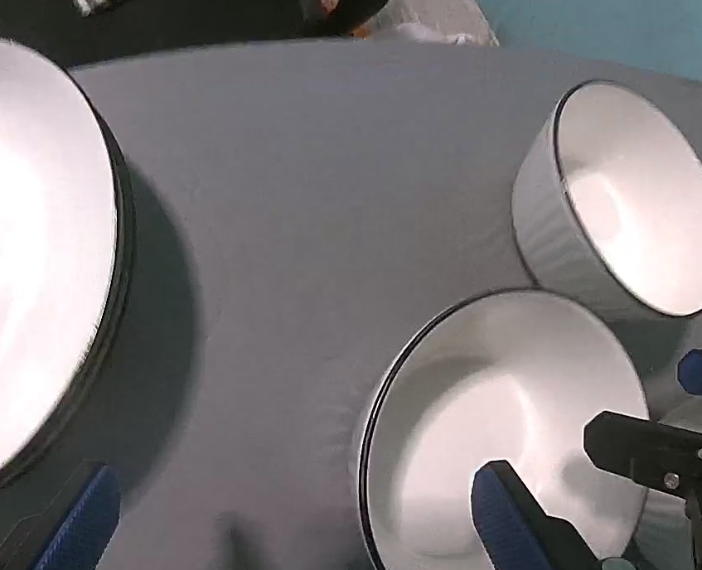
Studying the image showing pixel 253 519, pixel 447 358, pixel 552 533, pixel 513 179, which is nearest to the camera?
pixel 552 533

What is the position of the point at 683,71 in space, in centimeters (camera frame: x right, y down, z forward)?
(34.0, -22.0, 40.1)

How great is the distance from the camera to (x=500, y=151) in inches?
9.47

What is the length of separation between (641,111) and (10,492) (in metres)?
0.316

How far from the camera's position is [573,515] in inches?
6.54

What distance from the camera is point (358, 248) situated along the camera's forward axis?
20.5 cm

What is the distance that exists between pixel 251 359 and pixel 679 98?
14.40 inches

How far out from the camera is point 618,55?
1.562ft

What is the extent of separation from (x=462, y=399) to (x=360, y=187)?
3.79 inches

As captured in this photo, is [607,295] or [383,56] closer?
[607,295]

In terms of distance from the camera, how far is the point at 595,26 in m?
0.493

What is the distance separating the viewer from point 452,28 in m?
0.751

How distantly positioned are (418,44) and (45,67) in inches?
7.22

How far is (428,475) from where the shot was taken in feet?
0.595

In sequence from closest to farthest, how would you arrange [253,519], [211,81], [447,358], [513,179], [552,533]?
[552,533] < [253,519] < [447,358] < [211,81] < [513,179]

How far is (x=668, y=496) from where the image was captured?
17.5 cm

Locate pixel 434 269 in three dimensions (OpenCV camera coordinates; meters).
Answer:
(0.035, -0.007, 0.212)

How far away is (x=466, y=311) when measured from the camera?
15.1 cm

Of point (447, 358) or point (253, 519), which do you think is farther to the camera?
point (447, 358)

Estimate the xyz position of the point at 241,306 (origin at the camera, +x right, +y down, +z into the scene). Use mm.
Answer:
(-40, 8, 186)

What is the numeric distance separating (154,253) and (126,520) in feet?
0.328

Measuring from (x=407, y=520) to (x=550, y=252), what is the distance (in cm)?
11.9
